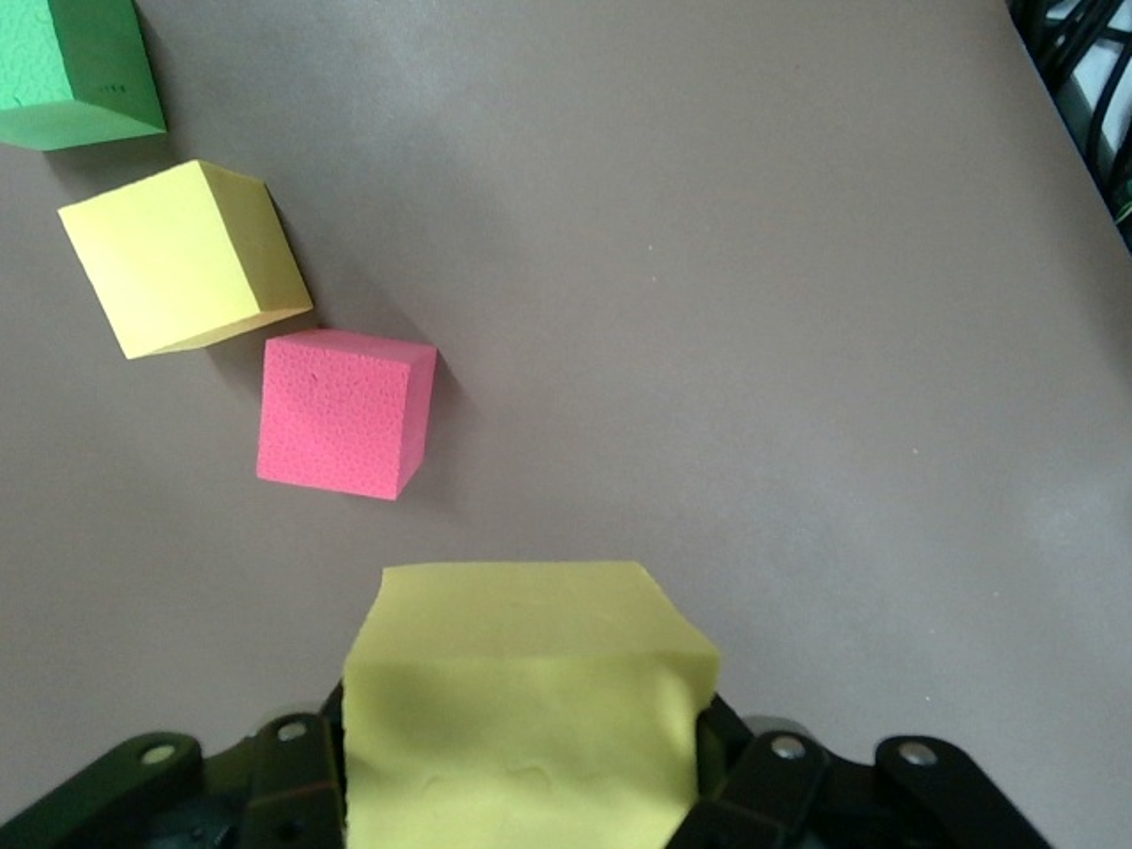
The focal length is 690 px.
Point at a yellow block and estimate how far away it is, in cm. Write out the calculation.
Location: (183, 248)
Edge pixels: (95, 291), (278, 225)
Span in the image = √((278 - 95)² + (291 - 225)²) = 195 px
Actual span ≈ 7.9 cm
Depth = focal length · actual span / span in the image = 690 · 7.9 / 195 = 28.0 cm
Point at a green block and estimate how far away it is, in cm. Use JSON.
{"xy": [76, 80], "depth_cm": 25.9}
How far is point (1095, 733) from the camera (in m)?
0.40
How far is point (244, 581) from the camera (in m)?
0.36
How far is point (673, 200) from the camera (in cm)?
32.6
